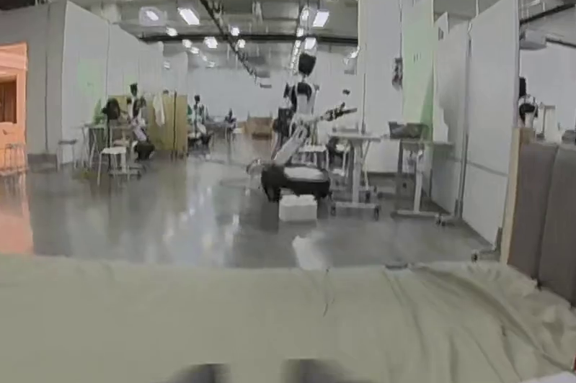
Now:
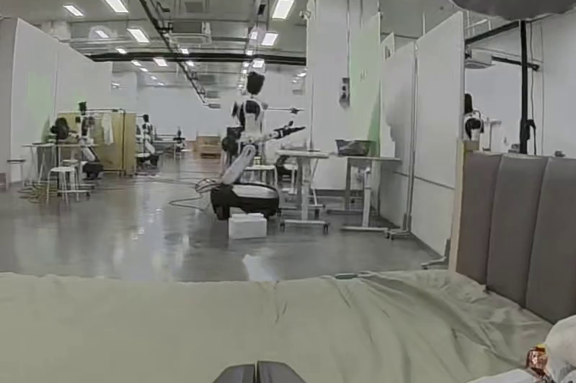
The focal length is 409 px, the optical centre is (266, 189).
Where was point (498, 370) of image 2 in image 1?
[545, 373]
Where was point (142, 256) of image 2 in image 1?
[192, 237]
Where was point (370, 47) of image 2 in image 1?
[423, 27]
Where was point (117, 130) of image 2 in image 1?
[169, 111]
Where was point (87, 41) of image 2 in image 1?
[137, 22]
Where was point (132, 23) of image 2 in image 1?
[182, 4]
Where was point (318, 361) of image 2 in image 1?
[365, 355]
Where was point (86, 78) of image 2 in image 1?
[137, 59]
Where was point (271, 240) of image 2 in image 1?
[321, 223]
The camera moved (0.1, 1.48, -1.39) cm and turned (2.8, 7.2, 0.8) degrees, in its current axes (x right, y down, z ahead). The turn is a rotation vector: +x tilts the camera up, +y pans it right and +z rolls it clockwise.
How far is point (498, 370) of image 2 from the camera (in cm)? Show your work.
In image 1: (545, 373)
Lens distortion: too large to triangulate
Depth by eye ≈ 57.1 cm
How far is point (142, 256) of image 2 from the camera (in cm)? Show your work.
In image 1: (192, 237)
Lens distortion: small
With the camera's turn undone = (192, 237) rotated by (-2.8, -7.2, -0.8) degrees = (137, 261)
Shift in x = 137 − 142 = -5 px, too small to triangulate
Depth by eye ≈ 302.6 cm
